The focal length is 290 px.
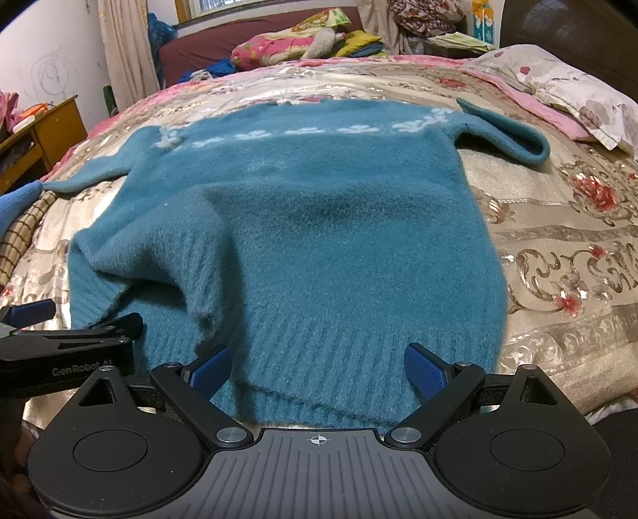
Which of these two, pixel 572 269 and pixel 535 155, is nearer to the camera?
pixel 572 269

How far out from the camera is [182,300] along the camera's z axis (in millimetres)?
198

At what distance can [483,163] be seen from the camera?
0.998 feet

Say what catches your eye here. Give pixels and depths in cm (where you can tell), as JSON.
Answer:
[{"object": "pillow", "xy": [558, 84]}, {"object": "teal fuzzy sweater", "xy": [319, 208], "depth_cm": 23.1}]

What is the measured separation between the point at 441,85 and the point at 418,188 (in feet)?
2.117

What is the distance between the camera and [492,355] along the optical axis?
0.140 meters

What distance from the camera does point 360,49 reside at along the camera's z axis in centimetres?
145.5

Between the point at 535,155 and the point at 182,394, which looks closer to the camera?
the point at 182,394

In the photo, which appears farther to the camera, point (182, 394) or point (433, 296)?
point (433, 296)

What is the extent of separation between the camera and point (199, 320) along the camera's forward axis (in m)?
0.147

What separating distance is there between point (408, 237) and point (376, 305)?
0.217 ft

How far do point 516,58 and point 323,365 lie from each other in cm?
100.8

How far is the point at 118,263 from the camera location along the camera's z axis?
19.4 centimetres

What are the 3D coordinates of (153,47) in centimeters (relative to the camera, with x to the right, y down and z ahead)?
(-133.2, -183.3, 157.1)

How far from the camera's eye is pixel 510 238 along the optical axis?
0.224 m

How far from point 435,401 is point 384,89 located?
2.321 ft

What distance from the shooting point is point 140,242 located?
17.8cm

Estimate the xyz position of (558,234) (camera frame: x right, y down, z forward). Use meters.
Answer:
(0.239, -0.042, 0.225)
